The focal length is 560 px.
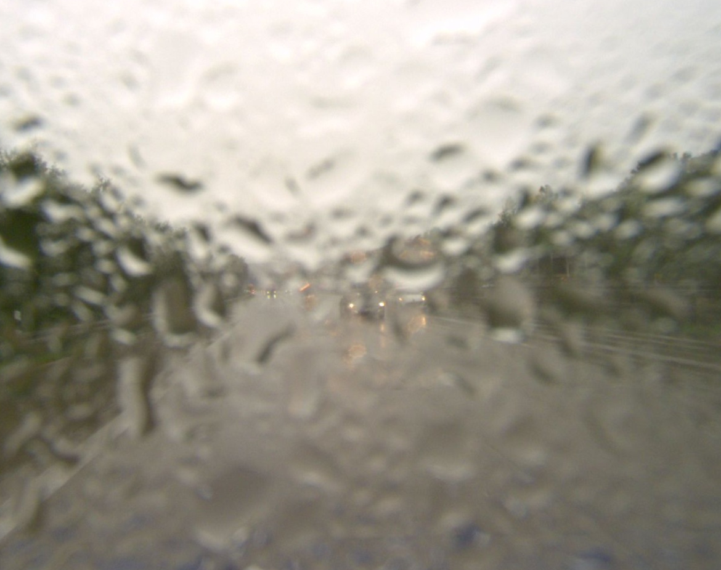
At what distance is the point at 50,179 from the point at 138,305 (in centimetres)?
1384

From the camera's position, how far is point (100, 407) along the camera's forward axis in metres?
7.93

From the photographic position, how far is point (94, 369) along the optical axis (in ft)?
40.0

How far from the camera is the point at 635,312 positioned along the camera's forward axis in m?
18.6

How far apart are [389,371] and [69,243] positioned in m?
24.6

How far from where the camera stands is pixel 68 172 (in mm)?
29145

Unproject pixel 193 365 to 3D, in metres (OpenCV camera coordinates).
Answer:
(-3.95, 1.85, 12.50)

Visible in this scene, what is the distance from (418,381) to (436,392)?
105 centimetres

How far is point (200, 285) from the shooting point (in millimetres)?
73764

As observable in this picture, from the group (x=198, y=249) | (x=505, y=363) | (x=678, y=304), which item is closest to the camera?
(x=505, y=363)

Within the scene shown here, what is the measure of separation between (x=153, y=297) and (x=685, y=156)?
6348cm

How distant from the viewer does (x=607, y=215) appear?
67.3m

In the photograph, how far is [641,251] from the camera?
59.8 m

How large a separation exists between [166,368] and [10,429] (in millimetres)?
5560

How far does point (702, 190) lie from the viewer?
55.2m

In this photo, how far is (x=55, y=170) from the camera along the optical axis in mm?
28747

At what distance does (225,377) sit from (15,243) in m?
15.7

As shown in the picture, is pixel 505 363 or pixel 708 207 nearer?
pixel 505 363

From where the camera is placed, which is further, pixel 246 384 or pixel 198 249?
pixel 198 249

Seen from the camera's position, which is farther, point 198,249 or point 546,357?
point 198,249

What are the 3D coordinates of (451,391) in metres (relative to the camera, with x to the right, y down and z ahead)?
(1.24, 1.58, 8.50)

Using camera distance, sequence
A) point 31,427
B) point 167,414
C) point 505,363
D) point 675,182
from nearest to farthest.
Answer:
point 31,427
point 167,414
point 505,363
point 675,182

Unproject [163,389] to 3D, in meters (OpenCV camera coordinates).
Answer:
(-3.49, 1.83, 9.32)
